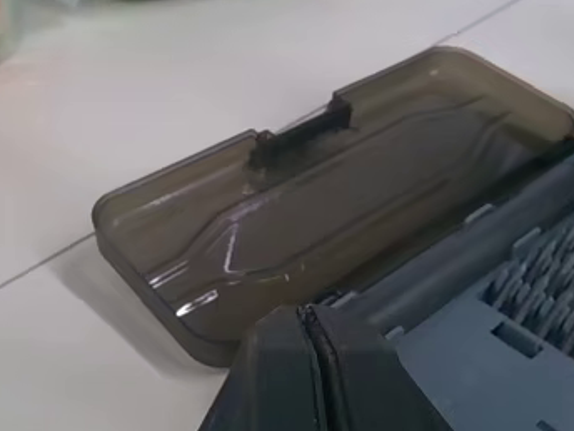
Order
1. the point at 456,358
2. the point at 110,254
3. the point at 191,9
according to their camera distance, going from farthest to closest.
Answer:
1. the point at 191,9
2. the point at 110,254
3. the point at 456,358

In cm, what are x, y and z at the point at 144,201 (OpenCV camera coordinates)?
(-5.6, -0.5, 25.4)

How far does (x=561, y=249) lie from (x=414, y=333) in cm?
6.2

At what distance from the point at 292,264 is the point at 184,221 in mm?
47

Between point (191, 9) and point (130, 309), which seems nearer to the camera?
point (130, 309)

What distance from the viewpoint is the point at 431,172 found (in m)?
0.272

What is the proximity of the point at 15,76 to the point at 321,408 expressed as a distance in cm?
34.8

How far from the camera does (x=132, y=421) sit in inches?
7.29

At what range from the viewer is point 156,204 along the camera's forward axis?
0.253 m

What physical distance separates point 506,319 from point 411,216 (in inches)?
2.55

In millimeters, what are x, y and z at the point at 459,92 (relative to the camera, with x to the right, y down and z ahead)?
(81, -57, 322)

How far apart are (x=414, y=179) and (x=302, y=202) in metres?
0.047

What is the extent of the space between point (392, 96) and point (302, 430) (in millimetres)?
266

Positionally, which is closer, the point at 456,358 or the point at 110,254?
the point at 456,358

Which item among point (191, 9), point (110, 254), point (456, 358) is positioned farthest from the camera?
point (191, 9)

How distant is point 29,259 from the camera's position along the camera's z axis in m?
0.242

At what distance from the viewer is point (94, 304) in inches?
8.77

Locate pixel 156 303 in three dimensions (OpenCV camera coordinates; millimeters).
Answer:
(-43, 29, 214)

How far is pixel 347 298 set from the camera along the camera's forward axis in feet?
0.686

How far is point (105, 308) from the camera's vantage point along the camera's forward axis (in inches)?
8.74

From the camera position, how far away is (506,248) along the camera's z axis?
0.724 feet

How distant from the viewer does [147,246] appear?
9.23 inches
